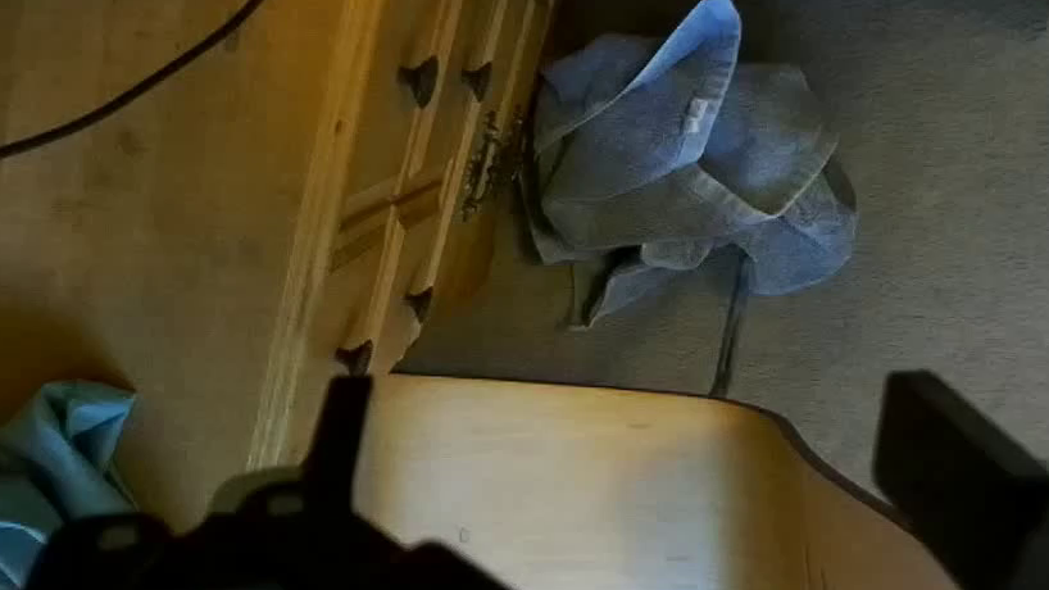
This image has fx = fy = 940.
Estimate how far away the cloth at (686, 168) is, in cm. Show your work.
Physical span ≈ 33.1 cm
Edge pixels: (531, 225), (820, 119)
Span in the image = √((820 − 531)² + (225 − 119)²) = 308 px
Distance from the camera = focal length × physical span / span in the image = 940 × 33.1 / 308 = 101.0 cm
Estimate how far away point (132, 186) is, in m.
0.485
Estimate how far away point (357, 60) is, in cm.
44.8
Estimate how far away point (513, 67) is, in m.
0.874
